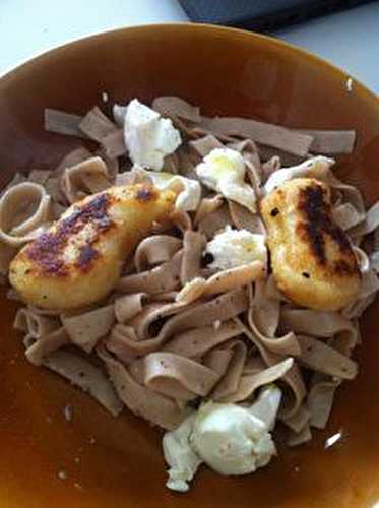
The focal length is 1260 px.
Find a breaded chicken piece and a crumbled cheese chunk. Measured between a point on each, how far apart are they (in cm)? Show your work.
Breaded chicken piece: pixel (86, 247), depth ≈ 61.0 cm
Crumbled cheese chunk: pixel (146, 134), depth ≈ 66.3 cm
Difference across the image ≈ 6.6 cm
Depth difference = 66.3 − 61.0 = 5.3 cm
Total distance = √(difference across the image² + depth difference²) = √(6.6² + 5.3²) = 8.5 cm
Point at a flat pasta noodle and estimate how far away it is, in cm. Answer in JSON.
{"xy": [260, 133], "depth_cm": 69.2}
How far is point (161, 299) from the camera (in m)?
0.628
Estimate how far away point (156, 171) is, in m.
0.665
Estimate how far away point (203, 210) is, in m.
0.650
